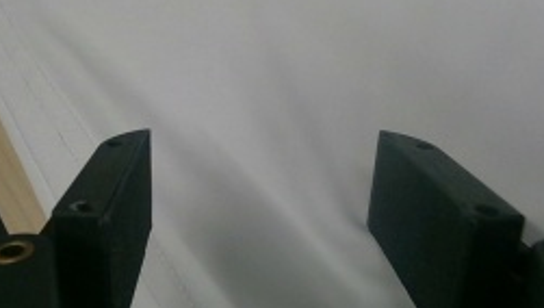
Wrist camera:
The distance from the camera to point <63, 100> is 16 cm.
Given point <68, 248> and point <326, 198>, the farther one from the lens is point <326, 198>.
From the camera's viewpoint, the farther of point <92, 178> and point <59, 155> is point <59, 155>.
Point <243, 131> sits 13 cm from the camera.
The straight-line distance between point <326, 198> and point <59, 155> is 9 cm.
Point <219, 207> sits 13 cm from the camera.
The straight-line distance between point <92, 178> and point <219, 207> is 5 cm.
